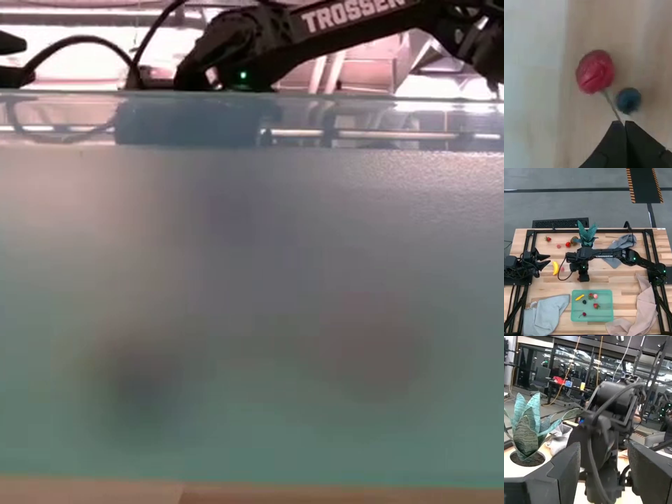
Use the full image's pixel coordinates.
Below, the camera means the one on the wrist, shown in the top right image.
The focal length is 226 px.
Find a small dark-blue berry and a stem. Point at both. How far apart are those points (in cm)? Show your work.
Small dark-blue berry: at (629, 99), depth ≈ 12.5 cm
Stem: at (609, 100), depth ≈ 13.3 cm
Gap across the image ≈ 1.1 cm
Depth gap = 13.3 − 12.5 = 0.8 cm
Total distance = √(gap across the image² + depth gap²) = √(1.1² + 0.8²) = 1.4 cm
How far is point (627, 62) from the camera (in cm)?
12.6
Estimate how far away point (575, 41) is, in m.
0.131
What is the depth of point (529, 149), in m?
0.155
